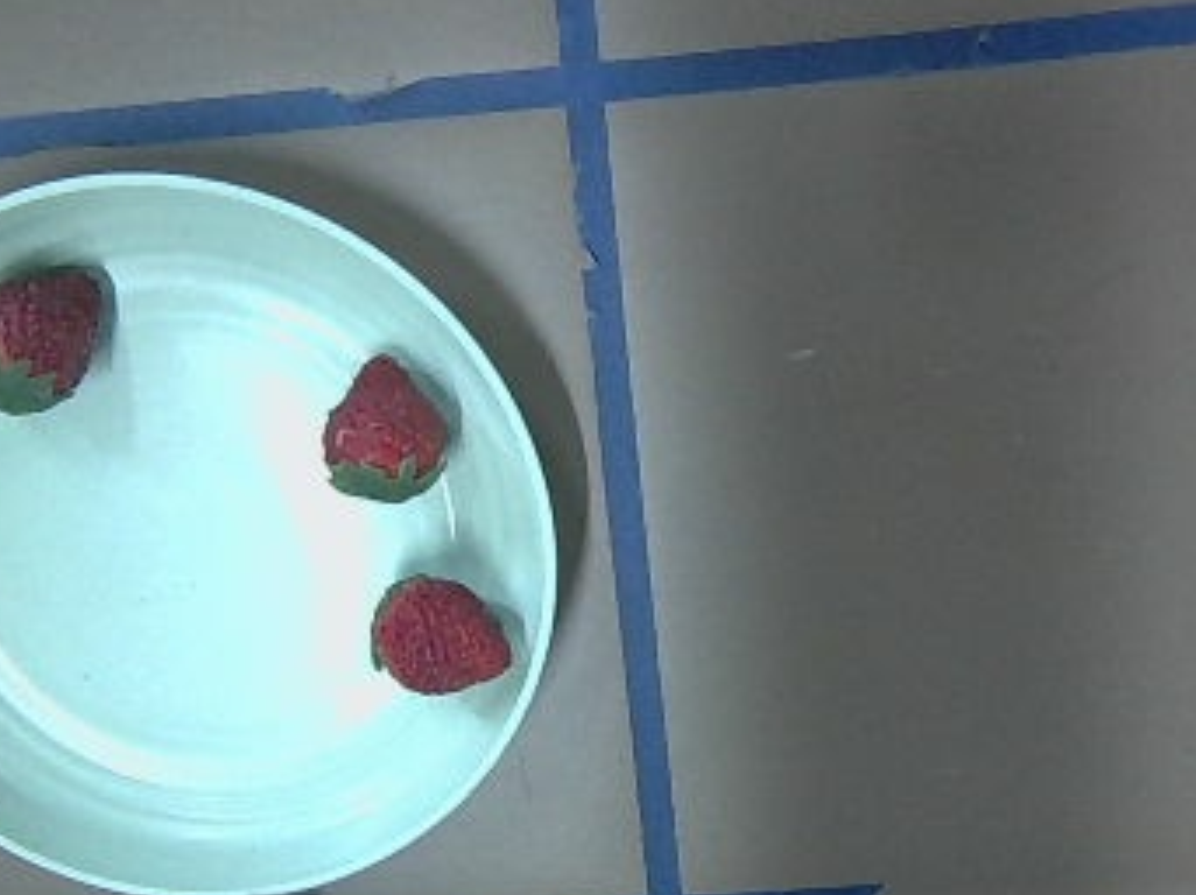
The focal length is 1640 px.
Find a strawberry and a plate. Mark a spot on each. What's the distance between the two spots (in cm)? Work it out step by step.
Strawberry: pixel (435, 634), depth ≈ 41.9 cm
Plate: pixel (92, 613), depth ≈ 44.6 cm
Difference across the image ≈ 9.8 cm
Depth difference = 44.6 - 41.9 = 2.7 cm
Straight-line distance = √(difference across the image² + depth difference²) = √(9.8² + 2.7²) = 10.2 cm
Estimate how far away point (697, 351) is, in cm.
42.7
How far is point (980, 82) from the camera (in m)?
0.405
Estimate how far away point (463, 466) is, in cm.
42.7
